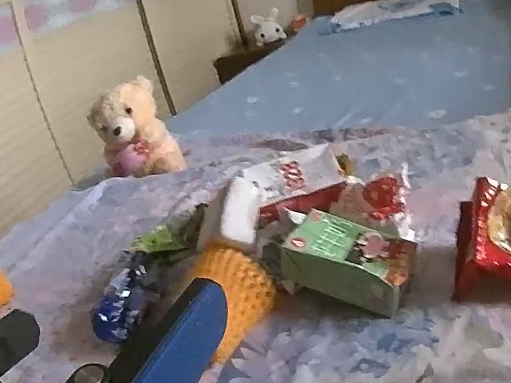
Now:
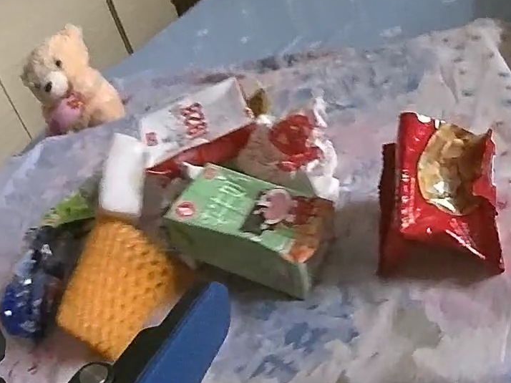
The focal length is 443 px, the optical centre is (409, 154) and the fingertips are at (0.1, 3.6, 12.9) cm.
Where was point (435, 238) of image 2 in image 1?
[500, 268]
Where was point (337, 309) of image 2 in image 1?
[419, 324]
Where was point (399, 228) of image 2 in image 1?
[475, 260]
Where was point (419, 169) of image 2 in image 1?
[489, 218]
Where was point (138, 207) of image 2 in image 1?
[252, 238]
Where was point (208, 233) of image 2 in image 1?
[320, 261]
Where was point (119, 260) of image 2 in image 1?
[233, 280]
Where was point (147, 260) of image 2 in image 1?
[257, 281]
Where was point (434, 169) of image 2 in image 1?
[498, 220]
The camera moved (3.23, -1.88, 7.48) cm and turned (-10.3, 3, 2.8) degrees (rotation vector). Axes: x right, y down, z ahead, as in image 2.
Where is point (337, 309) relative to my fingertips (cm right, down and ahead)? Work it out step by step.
Match in image 1: (419, 324)
Lens distortion: small
With the camera's turn undone = (419, 324) rotated by (10.3, -3, -2.8) degrees = (402, 238)
Parallax in y = 238 - 309 = -71 px
Pixels from centre = 238 - 154 = 84 px
Depth = (focal length × move down - pixels from centre × move ahead) / parallax = (443 × (-1.88) - 84 × 7.48) / (-71) = (-832.84 - 628.32) / (-71) = -1461.16 / (-71) = 20.6 cm
Right of the camera ≈ -3.5 cm
Down from the camera ≈ 7.6 cm
From the fingertips = (right, down, depth) - fingertips = (-3.5, 7.6, 20.6) - (0.1, 3.6, 12.9) = (-3.6, 4.0, 7.7) cm
If I closed now, would that point be between the fingertips? no
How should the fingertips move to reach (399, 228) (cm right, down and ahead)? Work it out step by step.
Match in image 1: (475, 260)
Lens distortion: small
With the camera's turn undone = (475, 260) rotated by (10.3, -3, -2.8) degrees = (453, 175)
Parallax in x = 453 - 399 = 54 px
Pixels from centre = 453 - 409 = 44 px
Depth = (focal length × move right - pixels from centre × move ahead) / parallax = (443 × 3.23 - 44 × 7.48) / 54 = (1430.89 - 329.12) / 54 = 1101.77 / 54 = 20.4 cm
Right of the camera = (x - centre x) × depth / focal length = (399 - 409) × 20.4 / 443 = -0.5 cm
Down from the camera = (y - centre y) × depth / focal length = (228 - 154) × 20.4 / 443 = 3.4 cm
From the fingertips = (right, down, depth) - fingertips = (-0.5, 3.4, 20.4) - (0.1, 3.6, 12.9) = (-0.6, -0.2, 7.5) cm
If I closed now, would that point be between the fingertips? no
